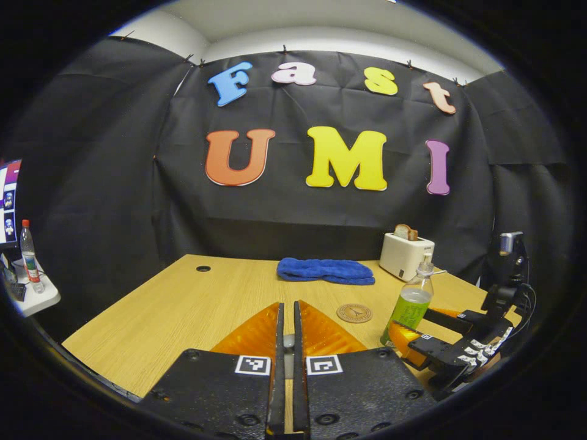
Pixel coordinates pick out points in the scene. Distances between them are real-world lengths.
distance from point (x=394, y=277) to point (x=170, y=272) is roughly 81 cm
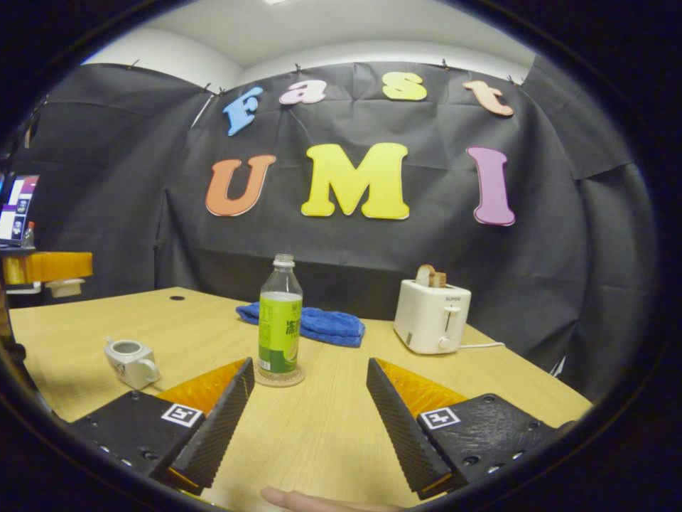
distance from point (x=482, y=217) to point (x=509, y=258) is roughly 17 cm
